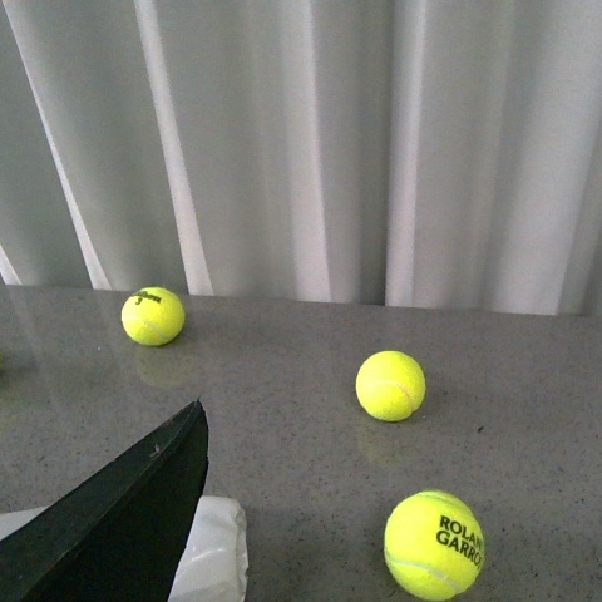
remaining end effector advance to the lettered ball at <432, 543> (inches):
4.9
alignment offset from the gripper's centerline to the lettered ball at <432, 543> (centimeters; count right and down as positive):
(3.3, 22.1)
